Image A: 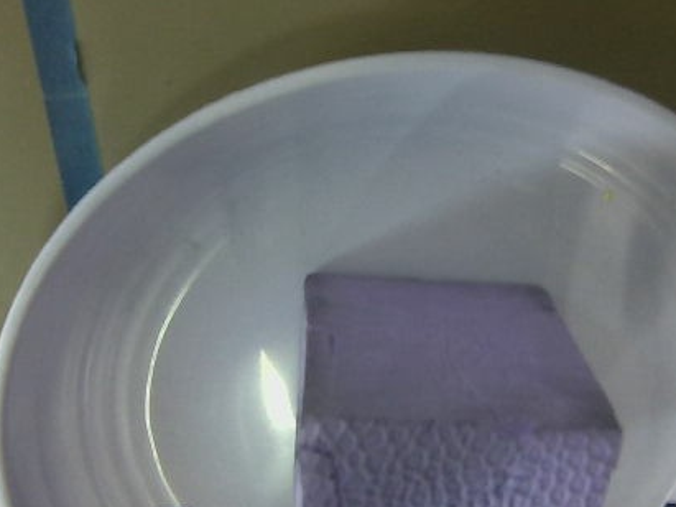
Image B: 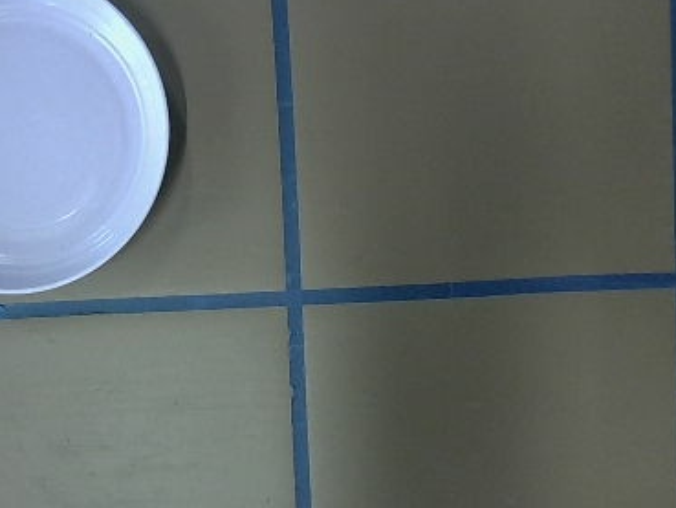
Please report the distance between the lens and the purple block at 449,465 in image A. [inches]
5.3
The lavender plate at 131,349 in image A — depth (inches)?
7.4
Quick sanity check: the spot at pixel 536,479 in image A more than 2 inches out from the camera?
yes
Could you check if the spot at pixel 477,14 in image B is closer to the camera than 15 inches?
no
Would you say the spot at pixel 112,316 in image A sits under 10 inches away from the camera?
yes
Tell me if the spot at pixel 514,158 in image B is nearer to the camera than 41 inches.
yes
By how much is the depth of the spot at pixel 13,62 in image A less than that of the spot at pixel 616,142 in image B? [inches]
14.4
